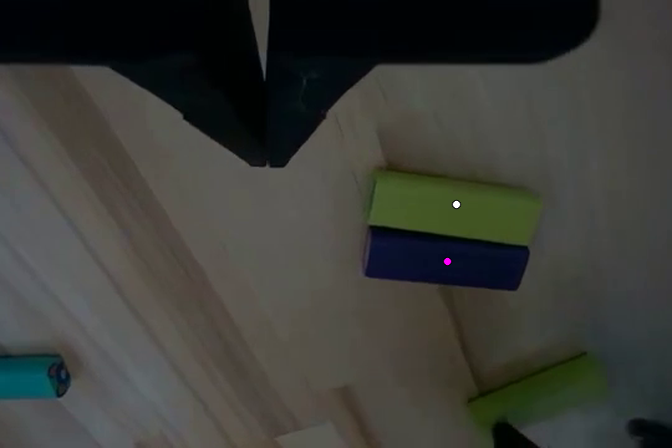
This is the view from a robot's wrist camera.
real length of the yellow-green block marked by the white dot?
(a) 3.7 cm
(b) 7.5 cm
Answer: b
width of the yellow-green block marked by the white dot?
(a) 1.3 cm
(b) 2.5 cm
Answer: b
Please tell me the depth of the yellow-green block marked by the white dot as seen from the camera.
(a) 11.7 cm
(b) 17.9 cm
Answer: b
